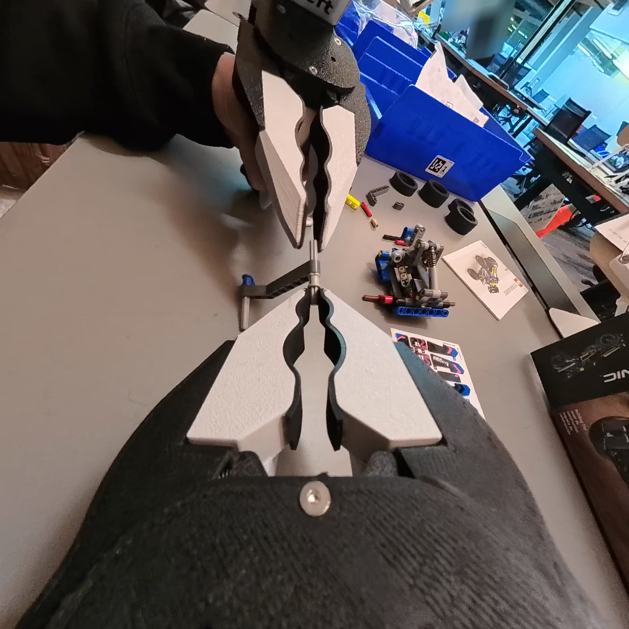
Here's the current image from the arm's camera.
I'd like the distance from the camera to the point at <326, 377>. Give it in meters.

0.187

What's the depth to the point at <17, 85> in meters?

0.178

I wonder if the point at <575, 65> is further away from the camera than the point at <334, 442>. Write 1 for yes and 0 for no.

1

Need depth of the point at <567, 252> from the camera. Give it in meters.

3.282

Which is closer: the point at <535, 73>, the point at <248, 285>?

point at <248, 285>

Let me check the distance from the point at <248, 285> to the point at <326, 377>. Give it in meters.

0.085

